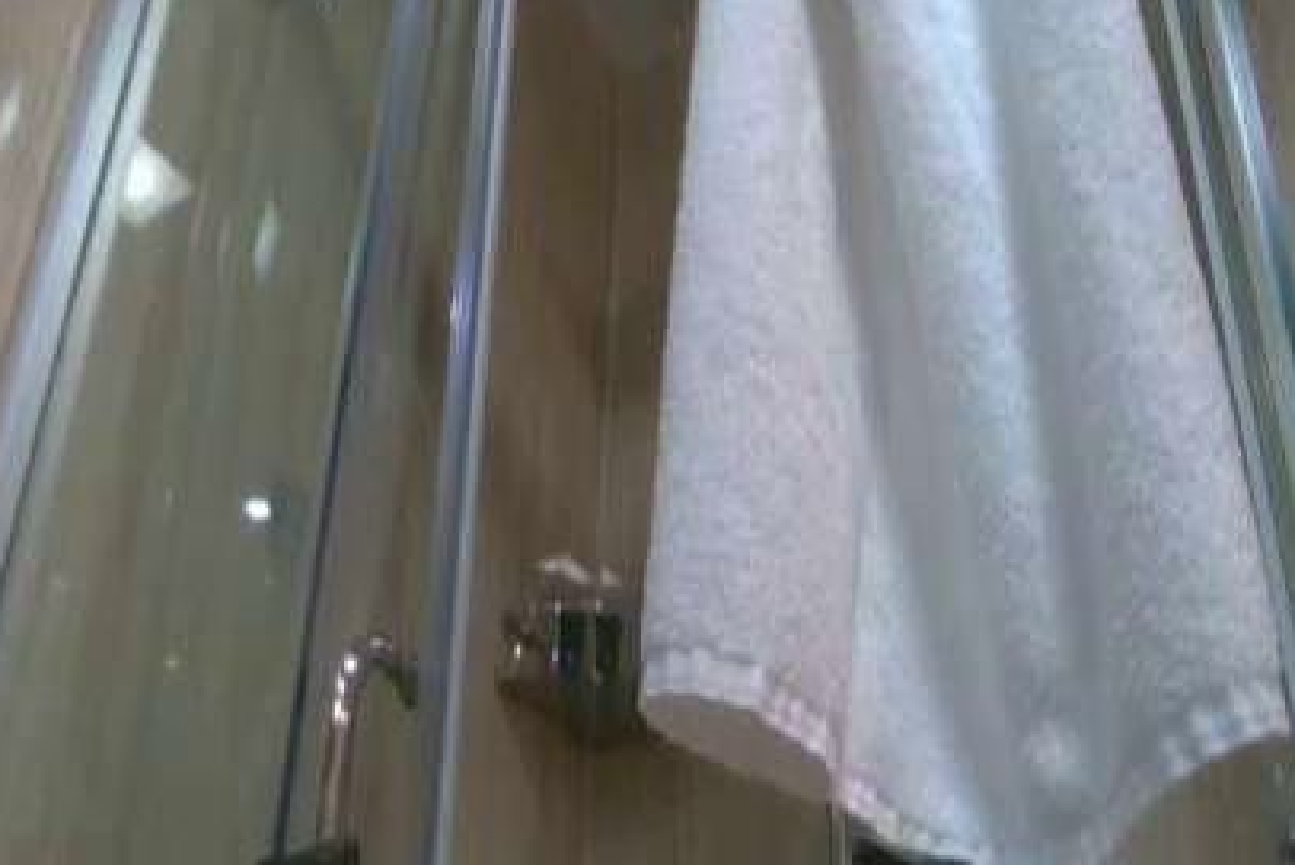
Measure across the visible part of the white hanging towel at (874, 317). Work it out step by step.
True size ≈ 20.5 cm
Edges: (668, 317), (1210, 317)
Size in the image = 1210 - 668 = 542 px
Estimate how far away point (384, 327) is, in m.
0.614
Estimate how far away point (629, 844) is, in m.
1.400
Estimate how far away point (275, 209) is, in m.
1.085
